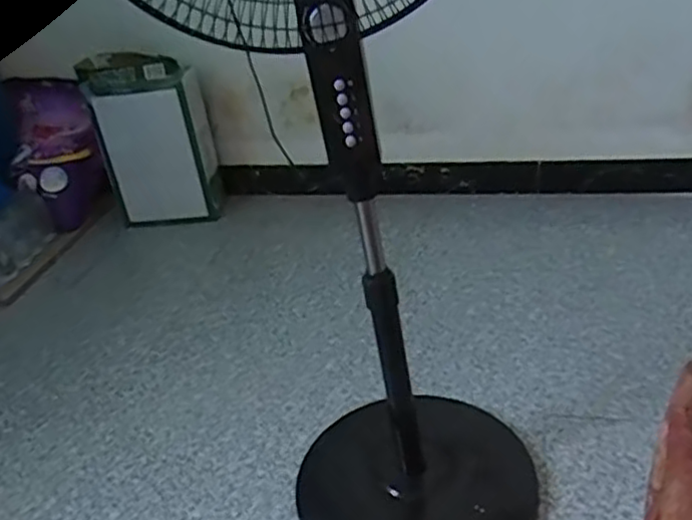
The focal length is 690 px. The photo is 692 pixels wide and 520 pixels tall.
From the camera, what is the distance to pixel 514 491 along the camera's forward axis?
3.881ft

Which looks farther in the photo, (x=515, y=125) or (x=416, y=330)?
(x=515, y=125)

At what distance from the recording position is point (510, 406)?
3.844 ft

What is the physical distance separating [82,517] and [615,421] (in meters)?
0.868

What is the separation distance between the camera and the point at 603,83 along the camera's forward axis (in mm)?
1563

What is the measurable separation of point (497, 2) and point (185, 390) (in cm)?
103.1

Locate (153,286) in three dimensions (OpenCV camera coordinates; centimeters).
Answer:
(-45.9, 6.4, 165.1)

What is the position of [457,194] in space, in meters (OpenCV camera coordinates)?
(0.290, -0.170, 1.788)

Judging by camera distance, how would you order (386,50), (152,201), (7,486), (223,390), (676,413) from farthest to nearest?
(152,201)
(386,50)
(223,390)
(7,486)
(676,413)

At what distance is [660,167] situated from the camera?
165.6 cm

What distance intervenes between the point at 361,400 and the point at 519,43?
84.8cm

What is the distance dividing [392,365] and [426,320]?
1.488 ft

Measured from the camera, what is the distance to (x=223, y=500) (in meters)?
1.082

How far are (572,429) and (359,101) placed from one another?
68.0cm

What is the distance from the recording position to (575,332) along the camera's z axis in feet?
4.288

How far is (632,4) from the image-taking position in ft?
4.729

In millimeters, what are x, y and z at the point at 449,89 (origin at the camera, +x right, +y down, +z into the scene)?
(244, -399, 1620)

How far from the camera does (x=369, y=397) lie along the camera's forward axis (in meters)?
1.229

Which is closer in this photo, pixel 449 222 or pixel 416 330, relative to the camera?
pixel 416 330

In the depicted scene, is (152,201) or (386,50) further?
(152,201)

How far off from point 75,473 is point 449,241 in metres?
0.915

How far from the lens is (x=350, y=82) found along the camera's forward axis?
0.732 m

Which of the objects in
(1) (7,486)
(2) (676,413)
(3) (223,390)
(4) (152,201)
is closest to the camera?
(2) (676,413)
